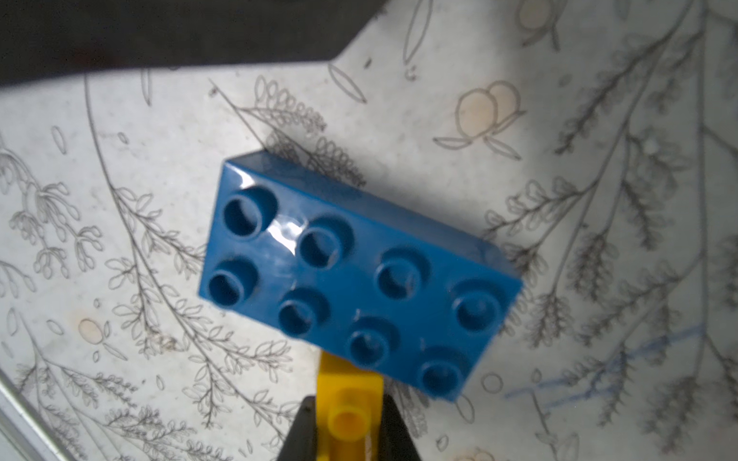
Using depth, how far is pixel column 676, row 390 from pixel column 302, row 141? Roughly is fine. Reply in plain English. Around 12 cm.
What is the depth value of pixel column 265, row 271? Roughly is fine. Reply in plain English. 7 cm, roughly.
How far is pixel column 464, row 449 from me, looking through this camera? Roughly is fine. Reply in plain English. 10 cm, roughly.
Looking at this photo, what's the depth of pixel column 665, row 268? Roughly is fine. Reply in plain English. Pixel column 665, row 268 sits about 8 cm away.
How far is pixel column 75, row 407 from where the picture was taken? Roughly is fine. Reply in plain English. 11 cm from the camera.
